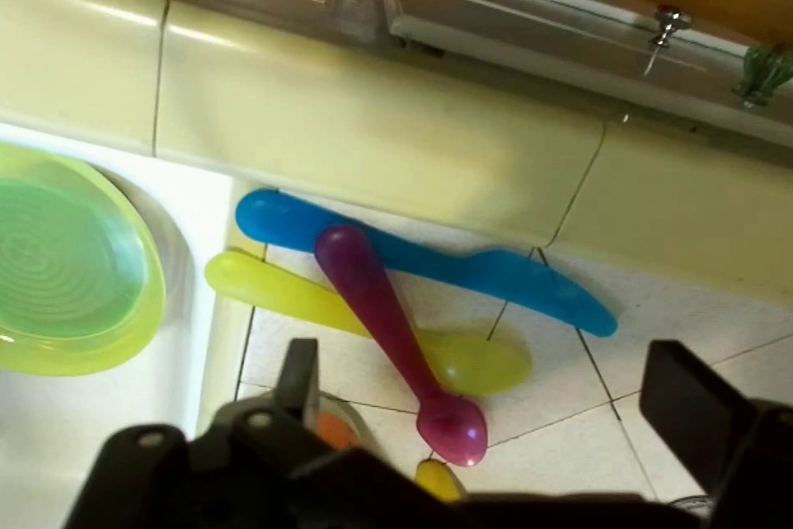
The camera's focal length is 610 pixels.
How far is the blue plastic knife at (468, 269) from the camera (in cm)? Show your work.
Physical size: about 16.4 cm
Endpoints: (237, 205), (606, 307)
Size in pixels = sqrt((606 - 237)^2 + (307 - 205)^2) = 383 px
Distance = focal length * physical size / size in pixels = 610 * 16.4 / 383 = 26.1 cm
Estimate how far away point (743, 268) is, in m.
0.25
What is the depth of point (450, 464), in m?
0.33
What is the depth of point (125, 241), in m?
0.38
